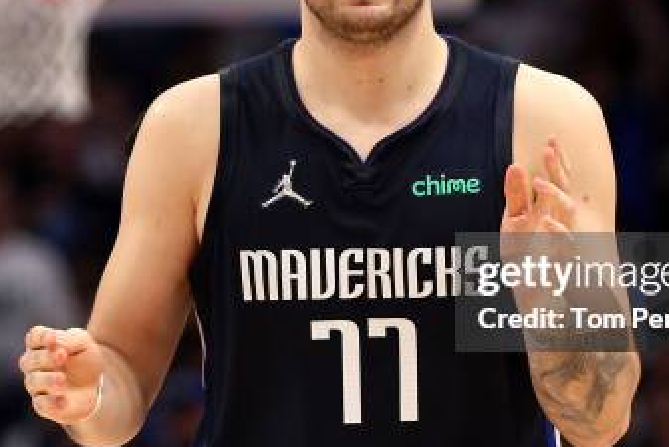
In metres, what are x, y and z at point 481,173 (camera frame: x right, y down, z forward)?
(0.30, -0.10, 8.93)

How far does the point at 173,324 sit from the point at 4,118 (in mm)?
8670

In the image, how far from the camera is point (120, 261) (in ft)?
30.2

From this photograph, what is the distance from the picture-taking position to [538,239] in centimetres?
829

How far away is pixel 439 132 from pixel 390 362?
1.76ft

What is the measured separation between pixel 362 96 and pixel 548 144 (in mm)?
814

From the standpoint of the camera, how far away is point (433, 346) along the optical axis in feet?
28.9

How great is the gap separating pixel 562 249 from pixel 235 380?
36.5 inches

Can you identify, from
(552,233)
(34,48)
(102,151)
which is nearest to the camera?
(552,233)

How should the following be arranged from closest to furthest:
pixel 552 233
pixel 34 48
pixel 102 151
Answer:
pixel 552 233, pixel 34 48, pixel 102 151

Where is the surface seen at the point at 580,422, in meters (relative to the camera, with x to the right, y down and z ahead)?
(0.48, 0.39, 8.59)

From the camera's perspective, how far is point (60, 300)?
2200cm

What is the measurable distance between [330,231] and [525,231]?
28.8 inches

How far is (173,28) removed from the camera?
25.0 m

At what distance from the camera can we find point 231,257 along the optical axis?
9018 millimetres

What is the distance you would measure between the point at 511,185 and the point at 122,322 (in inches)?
50.3

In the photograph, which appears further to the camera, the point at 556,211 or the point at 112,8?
the point at 112,8

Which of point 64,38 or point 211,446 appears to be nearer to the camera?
point 211,446

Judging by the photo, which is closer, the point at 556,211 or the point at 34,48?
the point at 556,211

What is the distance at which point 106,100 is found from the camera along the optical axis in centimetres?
2407

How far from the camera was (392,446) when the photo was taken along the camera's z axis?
8757 mm

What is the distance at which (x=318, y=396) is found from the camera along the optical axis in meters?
8.83

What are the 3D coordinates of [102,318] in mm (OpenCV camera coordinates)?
(-488, 200, 9232)
